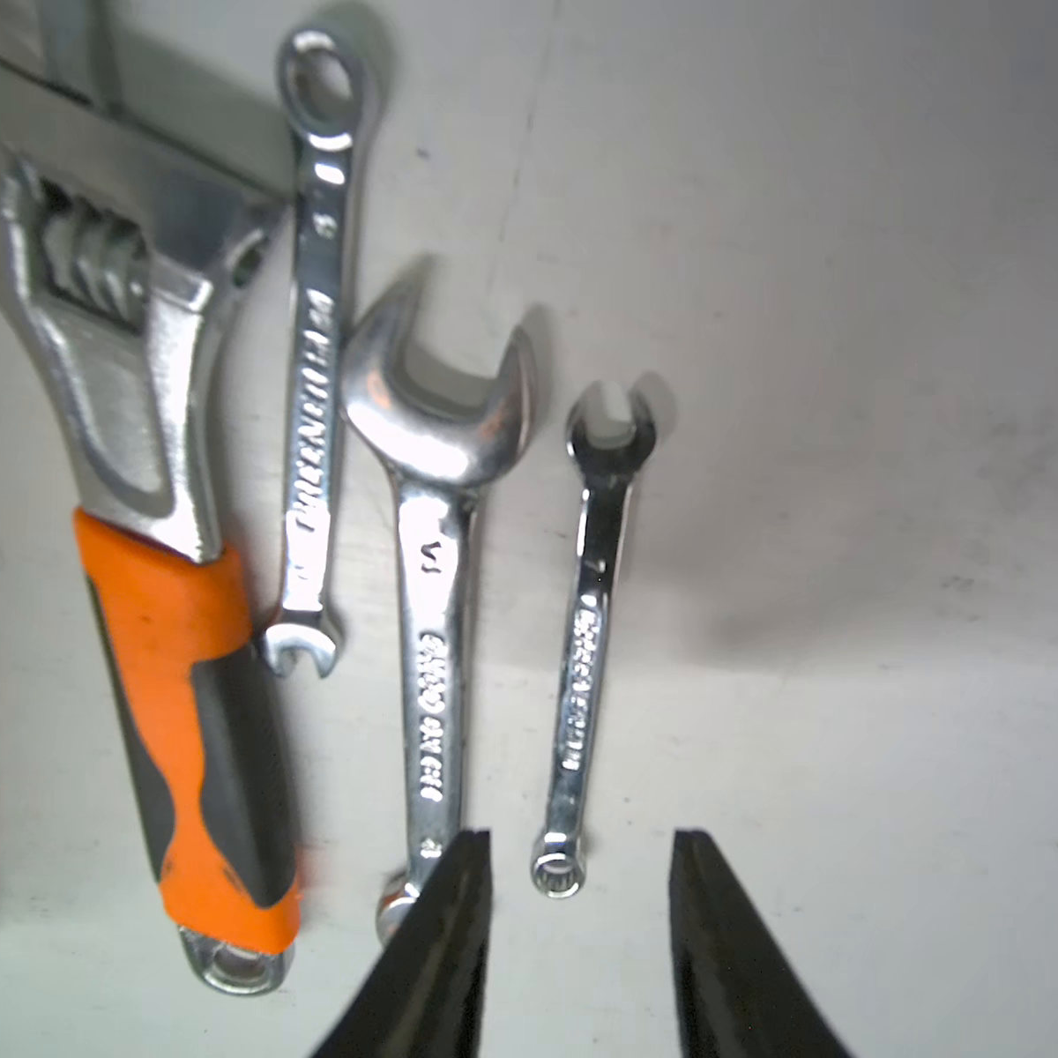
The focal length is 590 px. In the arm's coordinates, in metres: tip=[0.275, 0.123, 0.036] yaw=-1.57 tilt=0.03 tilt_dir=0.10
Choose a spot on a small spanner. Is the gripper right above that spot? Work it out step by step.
Small spanner: pixel (590, 632)
Going straight down, the gripper lands at: (566, 728)
Offset right in the image: about 0.004 m
Offset up in the image: about 0.022 m
Image right, in the arm's axes = (cos(yaw), sin(yaw)) = (cos(-1.57), sin(-1.57)) = (0.001, -1.000)
Image up, in the arm's axes = (-sin(yaw), cos(yaw)) = (1.000, 0.001)
Move = offset right * image right + offset up * image up = 0.004 * (0.001, -1.000) + 0.022 * (1.000, 0.001) = (0.022, -0.004) m
Target = tip + move = (0.275, 0.123) + (0.022, -0.004) = (0.297, 0.119) m
Distance to move = sqrt(0.022^2 + (-0.004)^2) = 0.022 m
Lined up (within 0.02 m)? 0.022 >= 0.02, so no
